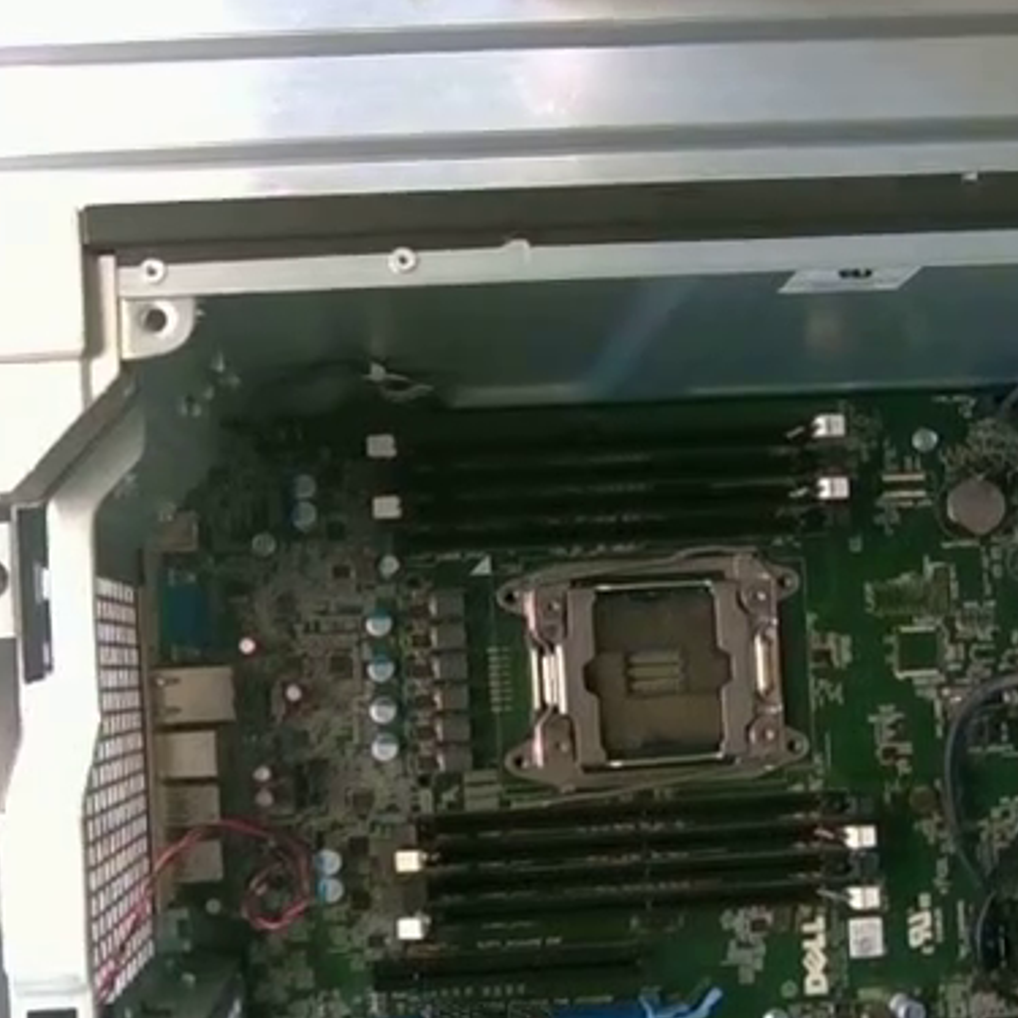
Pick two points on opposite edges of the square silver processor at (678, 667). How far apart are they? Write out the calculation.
Actual size ≈ 8.2 cm
Endpoints: (533, 677), (777, 661)
Size in the image = √((777 − 533)² + (677 − 661)²) = 245 px
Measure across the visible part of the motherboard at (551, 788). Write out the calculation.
Actual size ≈ 25.9 cm
Endpoints: (161, 775), (940, 802)
Size in the image = √((940 − 161)² + (802 − 775)²) = 779 px
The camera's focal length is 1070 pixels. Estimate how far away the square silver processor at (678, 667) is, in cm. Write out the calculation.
Depth = focal length × actual size ÷ size in the image = 1070 × 8.2 ÷ 245 = 35.8 cm
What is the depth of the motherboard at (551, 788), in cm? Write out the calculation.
Depth = focal length × actual size ÷ size in the image = 1070 × 25.9 ÷ 779 = 35.6 cm
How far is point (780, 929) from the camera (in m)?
0.36
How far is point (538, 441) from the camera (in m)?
0.36
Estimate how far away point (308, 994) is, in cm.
35.7
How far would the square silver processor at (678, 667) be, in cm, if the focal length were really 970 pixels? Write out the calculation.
Depth = focal length × actual size ÷ size in the image = 970 × 8.2 ÷ 245 = 32.5 cm
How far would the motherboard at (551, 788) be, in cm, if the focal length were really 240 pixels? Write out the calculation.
Depth = focal length × actual size ÷ size in the image = 240 × 25.9 ÷ 779 = 8.0 cm
